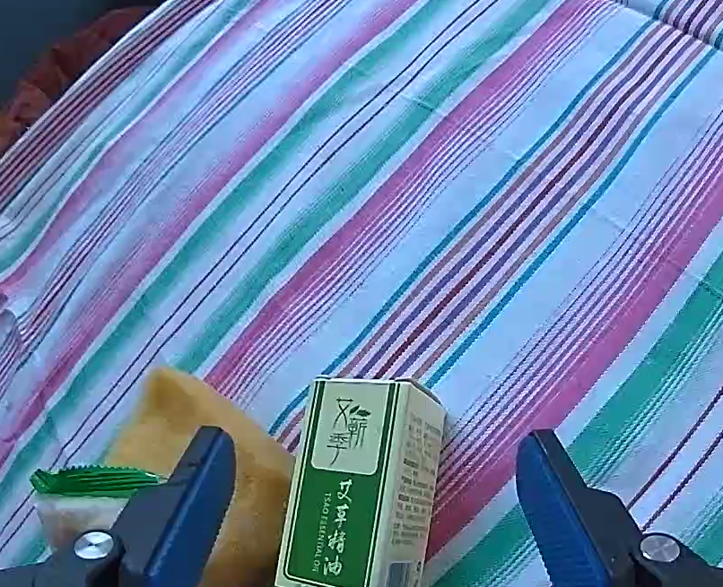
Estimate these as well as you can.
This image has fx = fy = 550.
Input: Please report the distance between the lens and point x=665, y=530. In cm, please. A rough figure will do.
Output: It's 12 cm away.
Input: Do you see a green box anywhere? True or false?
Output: true
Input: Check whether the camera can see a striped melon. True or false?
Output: false
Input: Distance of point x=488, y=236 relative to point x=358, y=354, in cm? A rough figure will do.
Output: My estimate is 6 cm.
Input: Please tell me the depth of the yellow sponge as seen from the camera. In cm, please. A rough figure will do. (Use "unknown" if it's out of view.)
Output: Roughly 15 cm.
